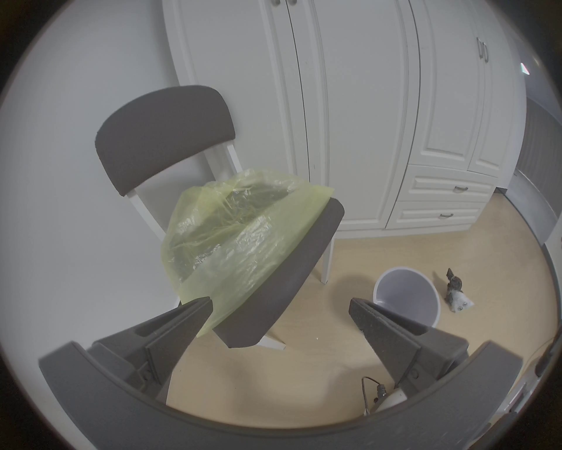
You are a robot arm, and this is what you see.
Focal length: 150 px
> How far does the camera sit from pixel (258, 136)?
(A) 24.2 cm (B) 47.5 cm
(B) 47.5 cm
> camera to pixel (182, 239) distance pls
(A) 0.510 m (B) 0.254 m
(B) 0.254 m
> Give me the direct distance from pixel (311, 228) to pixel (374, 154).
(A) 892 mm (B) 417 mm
(B) 417 mm
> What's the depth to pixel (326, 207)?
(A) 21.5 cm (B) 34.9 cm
(B) 34.9 cm
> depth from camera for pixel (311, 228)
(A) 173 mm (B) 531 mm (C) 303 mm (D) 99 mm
(C) 303 mm
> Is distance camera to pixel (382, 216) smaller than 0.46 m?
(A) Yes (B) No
(B) No
